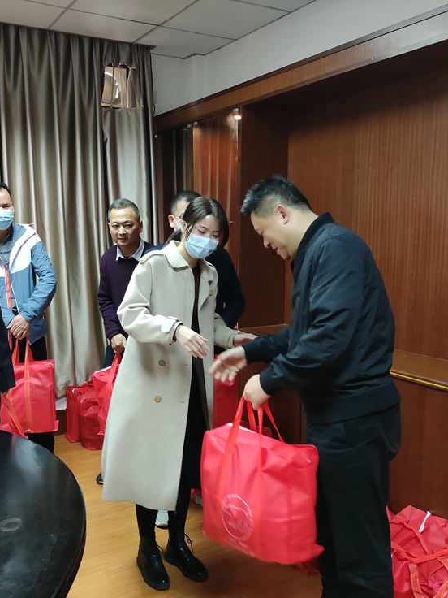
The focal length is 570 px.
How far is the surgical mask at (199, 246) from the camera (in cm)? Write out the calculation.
Opposite edges: (184, 244), (218, 244)
Physical size ~ 13.4 cm
Size in pixels = 218 - 184 = 34 px
Depth = focal length * physical size / size in pixels = 570 * 13.4 / 34 = 224.6 cm
